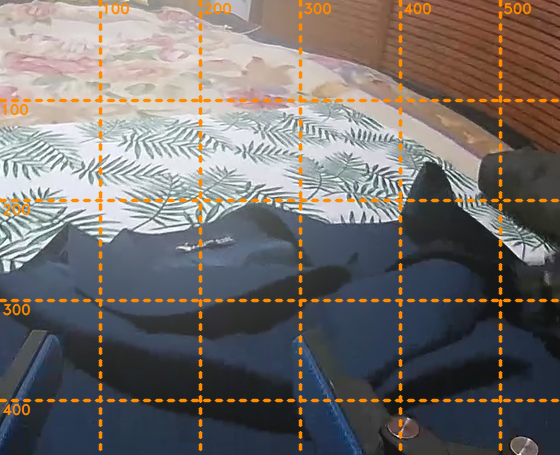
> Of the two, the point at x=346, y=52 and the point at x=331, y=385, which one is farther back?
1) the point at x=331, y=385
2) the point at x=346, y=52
2)
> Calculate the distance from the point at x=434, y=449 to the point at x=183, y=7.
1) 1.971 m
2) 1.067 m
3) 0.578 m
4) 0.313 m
1)
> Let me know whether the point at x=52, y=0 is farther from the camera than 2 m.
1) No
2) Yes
1)
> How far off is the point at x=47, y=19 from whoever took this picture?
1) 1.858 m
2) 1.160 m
2)
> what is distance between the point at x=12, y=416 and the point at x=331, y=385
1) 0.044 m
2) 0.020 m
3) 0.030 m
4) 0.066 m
4)
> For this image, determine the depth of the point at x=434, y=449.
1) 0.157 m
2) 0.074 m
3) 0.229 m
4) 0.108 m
2)
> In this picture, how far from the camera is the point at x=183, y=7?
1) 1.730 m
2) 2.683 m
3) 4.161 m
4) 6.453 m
1)
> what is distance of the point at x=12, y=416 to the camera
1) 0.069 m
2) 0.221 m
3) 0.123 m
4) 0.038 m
1)
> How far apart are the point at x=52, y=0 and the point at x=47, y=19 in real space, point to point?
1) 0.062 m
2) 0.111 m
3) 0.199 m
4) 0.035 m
3)
